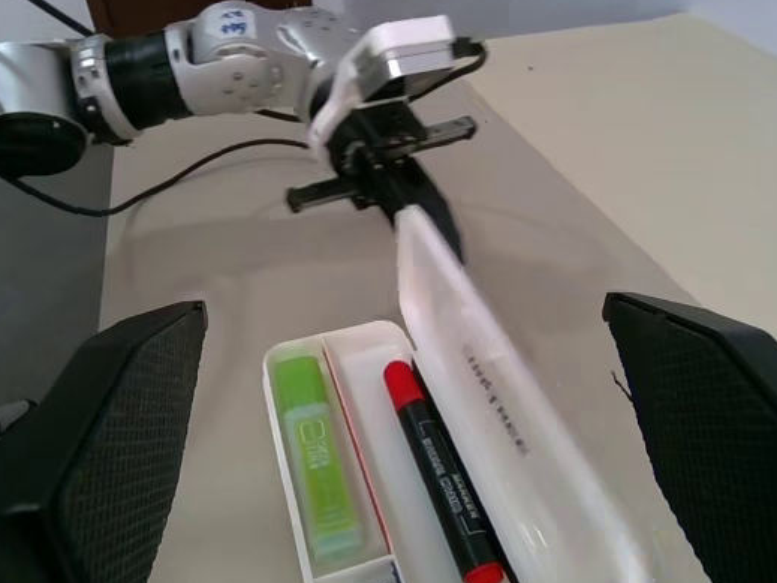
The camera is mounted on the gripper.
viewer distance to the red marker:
0.26m.
